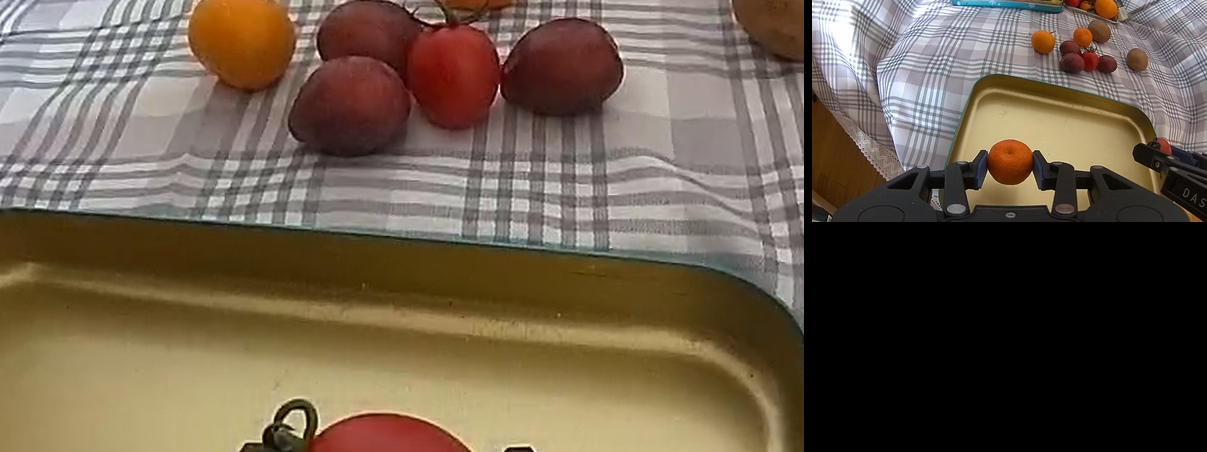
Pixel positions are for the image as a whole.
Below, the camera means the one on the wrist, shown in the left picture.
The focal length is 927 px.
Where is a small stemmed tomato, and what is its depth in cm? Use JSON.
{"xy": [453, 75], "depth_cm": 32.6}
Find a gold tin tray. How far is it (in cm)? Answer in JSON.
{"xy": [75, 344], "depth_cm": 31.2}
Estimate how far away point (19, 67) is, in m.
0.420
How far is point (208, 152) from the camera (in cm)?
35.3
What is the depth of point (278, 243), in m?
0.304
